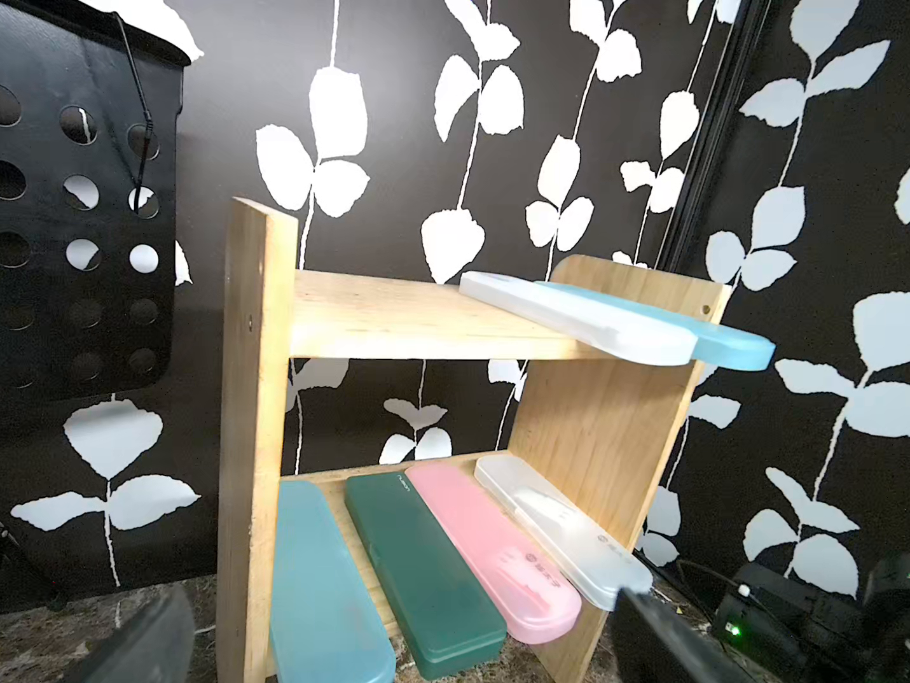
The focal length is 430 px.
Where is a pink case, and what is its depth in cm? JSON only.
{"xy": [537, 600], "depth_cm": 34.8}
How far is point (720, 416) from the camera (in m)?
0.760
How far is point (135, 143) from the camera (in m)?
0.335
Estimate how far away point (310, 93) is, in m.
0.490
